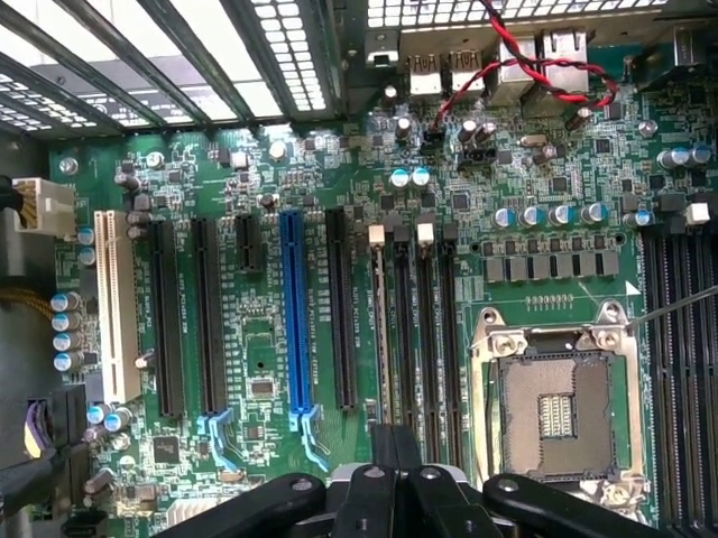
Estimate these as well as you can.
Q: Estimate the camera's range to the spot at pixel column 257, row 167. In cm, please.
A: ~20.8 centimeters
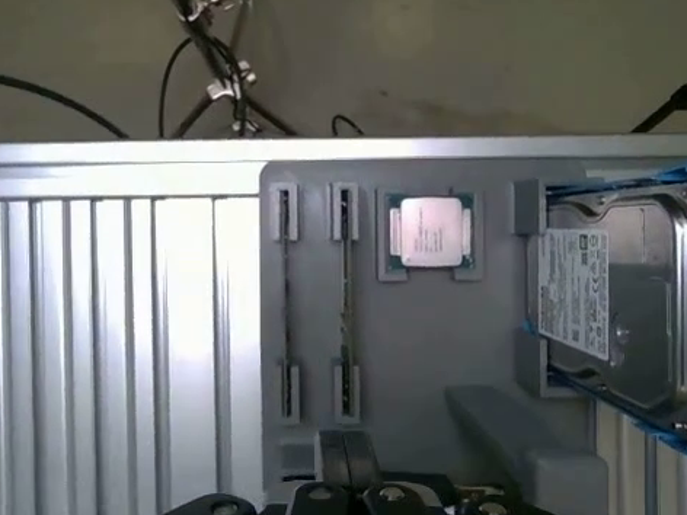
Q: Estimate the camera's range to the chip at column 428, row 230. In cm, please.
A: ~35.4 centimeters
